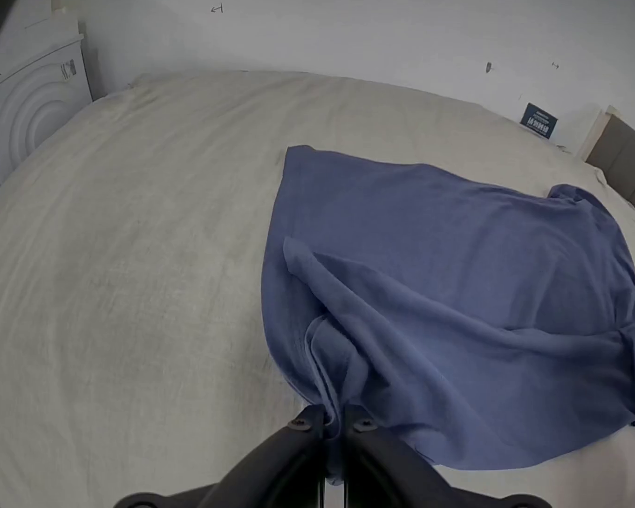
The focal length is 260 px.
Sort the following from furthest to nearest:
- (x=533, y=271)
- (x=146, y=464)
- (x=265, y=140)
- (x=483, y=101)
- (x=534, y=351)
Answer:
(x=483, y=101) > (x=265, y=140) > (x=533, y=271) > (x=534, y=351) > (x=146, y=464)

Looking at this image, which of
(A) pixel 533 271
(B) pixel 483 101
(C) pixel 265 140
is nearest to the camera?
(A) pixel 533 271

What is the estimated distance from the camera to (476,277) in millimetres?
215

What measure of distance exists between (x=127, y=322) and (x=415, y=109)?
0.675 m

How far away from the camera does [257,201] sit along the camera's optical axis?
0.264 m

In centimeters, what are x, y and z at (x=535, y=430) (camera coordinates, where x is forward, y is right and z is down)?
(12.4, 16.9, 13.1)

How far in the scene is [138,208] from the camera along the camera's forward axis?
0.832 ft

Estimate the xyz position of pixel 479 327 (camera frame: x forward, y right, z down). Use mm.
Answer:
(175, 126, 54)

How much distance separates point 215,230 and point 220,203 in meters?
0.039

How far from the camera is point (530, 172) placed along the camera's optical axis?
42.9 cm

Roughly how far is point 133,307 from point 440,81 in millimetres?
1085

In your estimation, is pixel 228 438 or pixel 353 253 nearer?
pixel 228 438

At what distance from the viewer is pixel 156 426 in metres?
0.126

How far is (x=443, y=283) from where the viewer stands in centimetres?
20.7

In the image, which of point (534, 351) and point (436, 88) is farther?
point (436, 88)

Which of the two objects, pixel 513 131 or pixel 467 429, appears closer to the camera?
pixel 467 429

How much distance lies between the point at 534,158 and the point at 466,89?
1.498ft

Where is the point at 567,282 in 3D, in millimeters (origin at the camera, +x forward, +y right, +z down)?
(218, 296, 21)

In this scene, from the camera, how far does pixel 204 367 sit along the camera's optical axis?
0.157 metres

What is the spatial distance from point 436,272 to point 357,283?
0.077 meters

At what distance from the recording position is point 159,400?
138mm

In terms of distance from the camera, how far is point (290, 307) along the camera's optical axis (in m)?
0.178
